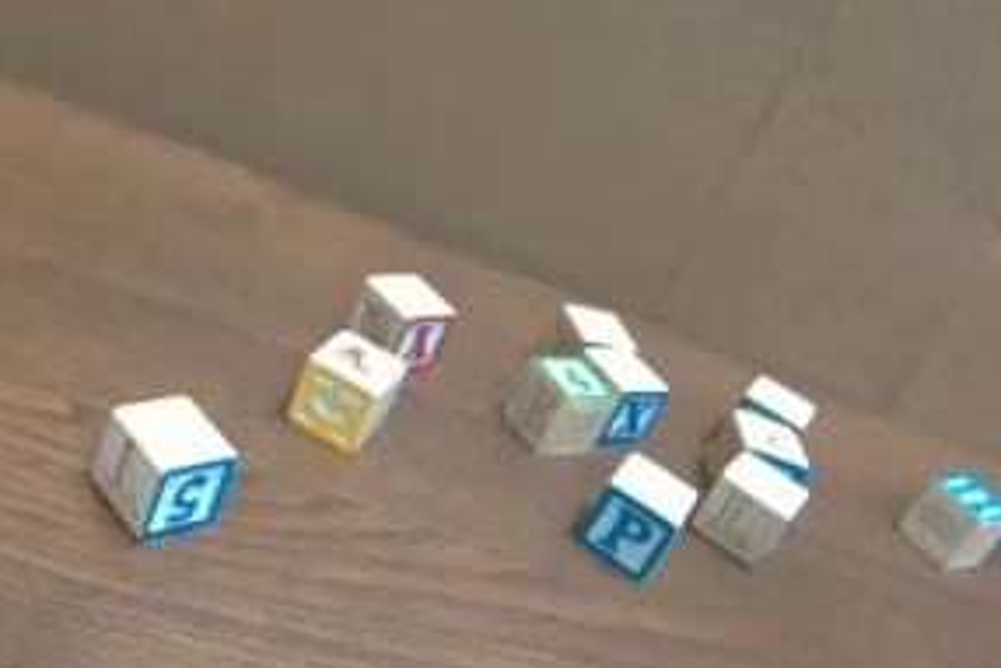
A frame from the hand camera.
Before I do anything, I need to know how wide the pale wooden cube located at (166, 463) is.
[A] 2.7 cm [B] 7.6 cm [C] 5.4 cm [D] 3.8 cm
D
